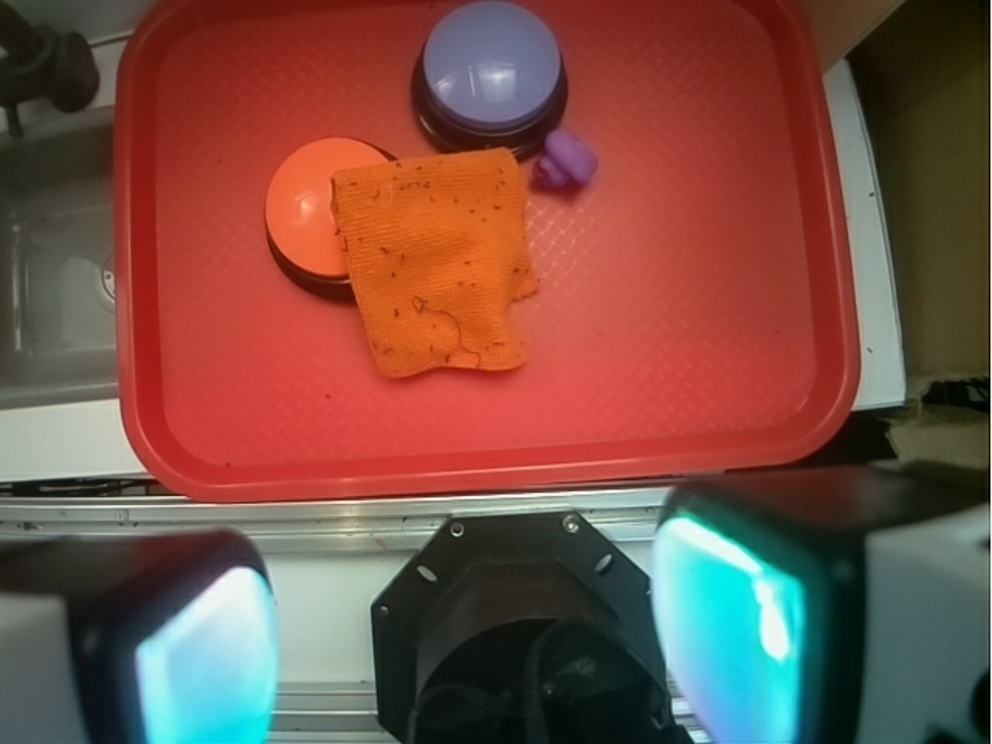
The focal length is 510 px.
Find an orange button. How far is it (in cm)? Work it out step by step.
Pixel: (306, 200)
Endpoints: (296, 283), (341, 138)
Size in pixels = sqrt((341 - 296)^2 + (283 - 138)^2) = 152 px
True size ≈ 7.8 cm
Depth = focal length * true size / size in pixels = 510 * 7.8 / 152 = 26.2 cm
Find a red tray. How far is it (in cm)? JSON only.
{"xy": [696, 355], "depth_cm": 28.8}
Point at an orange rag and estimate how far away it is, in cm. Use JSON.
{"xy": [439, 262], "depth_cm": 24.3}
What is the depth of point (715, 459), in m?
0.28
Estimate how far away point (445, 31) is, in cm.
26.0
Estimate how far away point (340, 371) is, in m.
0.28
